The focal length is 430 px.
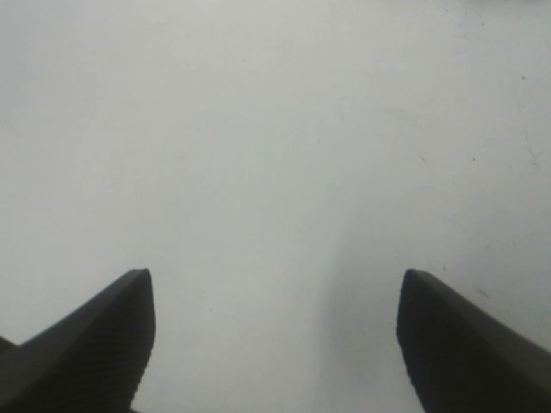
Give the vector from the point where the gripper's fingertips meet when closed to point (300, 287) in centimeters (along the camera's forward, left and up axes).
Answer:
(13.8, -1.5, -2.7)

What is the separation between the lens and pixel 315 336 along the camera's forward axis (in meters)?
0.250

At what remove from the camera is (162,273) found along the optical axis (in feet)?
0.910

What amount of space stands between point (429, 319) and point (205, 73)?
250 mm

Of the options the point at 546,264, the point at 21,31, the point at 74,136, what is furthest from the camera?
the point at 21,31

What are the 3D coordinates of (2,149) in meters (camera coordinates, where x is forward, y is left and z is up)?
(0.325, 0.204, 0.031)

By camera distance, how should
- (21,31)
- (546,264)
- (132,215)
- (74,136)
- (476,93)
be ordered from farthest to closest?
(21,31) > (74,136) > (132,215) > (476,93) > (546,264)

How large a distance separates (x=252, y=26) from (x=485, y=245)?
21.0cm

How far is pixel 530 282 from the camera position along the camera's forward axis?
0.775 feet

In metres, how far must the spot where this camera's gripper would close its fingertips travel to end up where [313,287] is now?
0.141

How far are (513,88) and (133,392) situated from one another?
263 millimetres

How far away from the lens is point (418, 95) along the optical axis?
27.3 centimetres

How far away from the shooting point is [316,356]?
0.812ft

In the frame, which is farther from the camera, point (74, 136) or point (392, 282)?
point (74, 136)

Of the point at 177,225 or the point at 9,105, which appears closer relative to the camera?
the point at 177,225

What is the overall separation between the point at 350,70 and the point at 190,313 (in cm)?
18.7

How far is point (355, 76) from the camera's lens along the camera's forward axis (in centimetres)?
28.5

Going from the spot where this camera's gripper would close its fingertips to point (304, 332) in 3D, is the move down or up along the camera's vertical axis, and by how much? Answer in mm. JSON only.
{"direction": "down", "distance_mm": 52}

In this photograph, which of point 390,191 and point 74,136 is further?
point 74,136

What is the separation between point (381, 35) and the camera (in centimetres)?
28.8

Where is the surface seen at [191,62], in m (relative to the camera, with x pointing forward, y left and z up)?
(0.311, 0.060, 0.092)

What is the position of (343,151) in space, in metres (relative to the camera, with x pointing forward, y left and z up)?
(0.274, -0.044, 0.025)

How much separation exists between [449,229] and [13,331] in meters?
0.286

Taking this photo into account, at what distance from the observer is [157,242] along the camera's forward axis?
283mm

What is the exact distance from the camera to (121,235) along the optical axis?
0.949ft

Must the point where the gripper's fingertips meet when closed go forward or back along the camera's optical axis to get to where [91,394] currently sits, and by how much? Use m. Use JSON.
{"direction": "back", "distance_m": 0.037}

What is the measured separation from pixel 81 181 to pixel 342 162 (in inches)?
7.19
